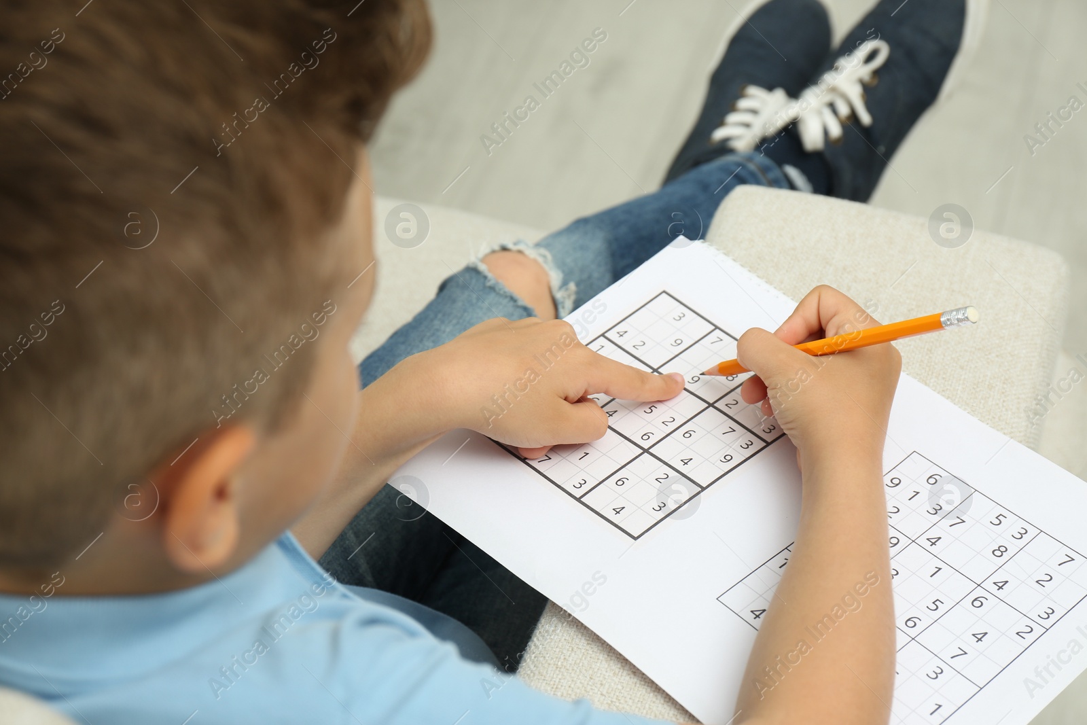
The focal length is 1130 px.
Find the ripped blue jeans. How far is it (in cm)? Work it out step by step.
Location: (465, 306)
Edge pixels: (390, 601), (721, 157)
Size in pixels = √((721 − 390)² + (601 − 157)²) = 554 px
Actual size ≈ 36.9 cm
Distance from the camera = focal length × actual size ÷ size in pixels = 1130 × 36.9 ÷ 554 = 75.3 cm
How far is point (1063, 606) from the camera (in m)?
0.567
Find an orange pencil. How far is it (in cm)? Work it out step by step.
Location: (867, 337)
Edge pixels: (702, 374), (976, 313)
Size in pixels = √((976 − 702)² + (374 − 313)²) = 281 px
Actual size ≈ 15.1 cm
Distance from the camera = focal length × actual size ÷ size in pixels = 1130 × 15.1 ÷ 281 = 60.7 cm
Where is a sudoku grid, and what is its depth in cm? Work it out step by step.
Location: (662, 431)
Edge pixels: (608, 520), (715, 324)
Size in pixels = √((715 − 608)² + (520 − 324)²) = 223 px
Actual size ≈ 12.8 cm
Distance from the camera = focal length × actual size ÷ size in pixels = 1130 × 12.8 ÷ 223 = 64.9 cm
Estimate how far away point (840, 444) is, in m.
0.595
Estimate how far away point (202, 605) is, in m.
0.488
